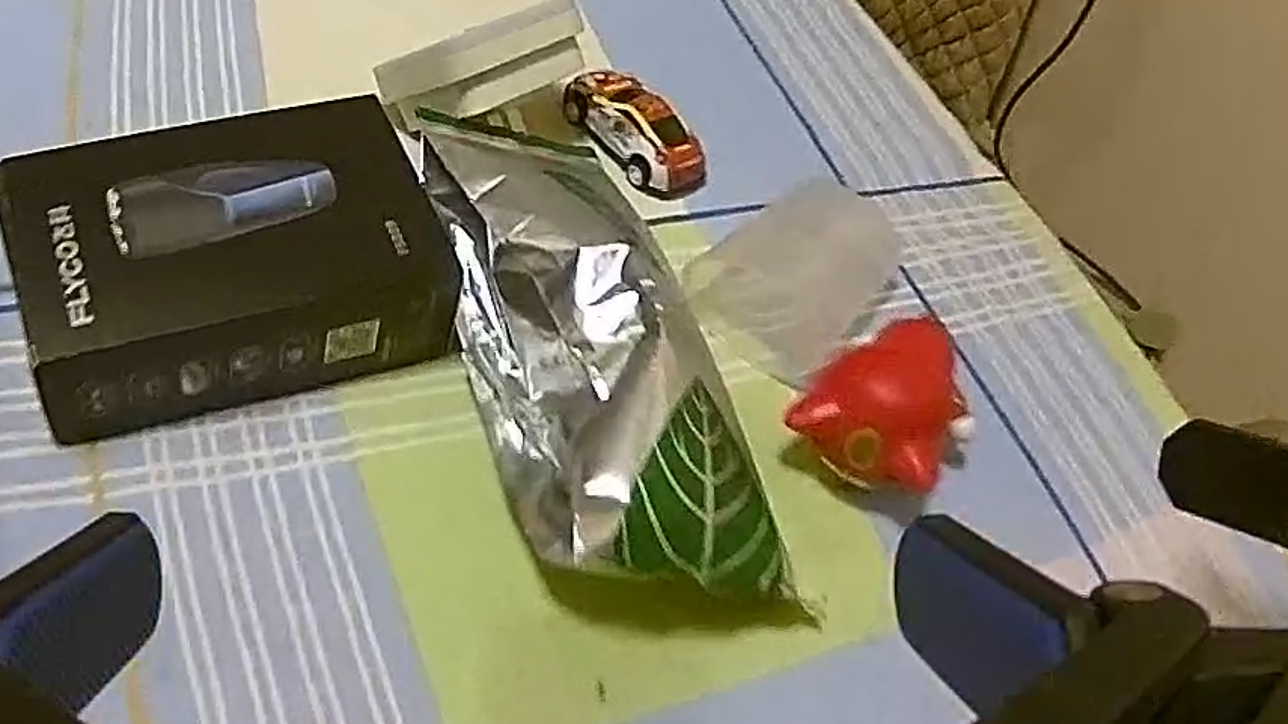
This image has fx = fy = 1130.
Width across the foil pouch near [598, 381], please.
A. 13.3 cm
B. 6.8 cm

B

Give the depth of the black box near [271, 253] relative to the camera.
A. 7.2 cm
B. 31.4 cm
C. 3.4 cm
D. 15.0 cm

B

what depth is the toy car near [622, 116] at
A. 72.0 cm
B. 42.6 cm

B

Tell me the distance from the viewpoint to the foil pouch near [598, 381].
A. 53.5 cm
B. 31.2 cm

B

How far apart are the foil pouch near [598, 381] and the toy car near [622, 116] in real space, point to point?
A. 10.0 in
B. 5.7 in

B

